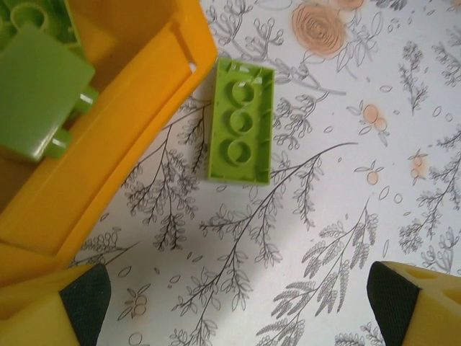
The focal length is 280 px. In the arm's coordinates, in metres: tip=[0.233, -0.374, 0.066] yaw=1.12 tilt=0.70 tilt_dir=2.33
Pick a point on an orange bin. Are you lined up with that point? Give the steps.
Orange bin: at (151, 52)
Going straight down, the gripper lands at: (209, 260)
Gap right in the image ≈ -0.031 m
Gap up in the image ≈ 0.080 m
Image right, in the arm's axes = (cos(yaw), sin(yaw)) = (cos(1.12), sin(1.12)) = (0.436, 0.900)
Image up, in the arm's axes = (-sin(yaw), cos(yaw)) = (-0.900, 0.436)
Move = gap right × image right + gap up × image up = -0.031 × (0.436, 0.900) + 0.080 × (-0.900, 0.436) = (-0.086, 0.007) m
New position = tip + move = (0.233, -0.374) + (-0.086, 0.007) = (0.147, -0.367) m
Length of the move = √((-0.086)² + 0.007²) = 0.086 m
Lined up (within 0.02 m)? 0.086 ≥ 0.02, so no
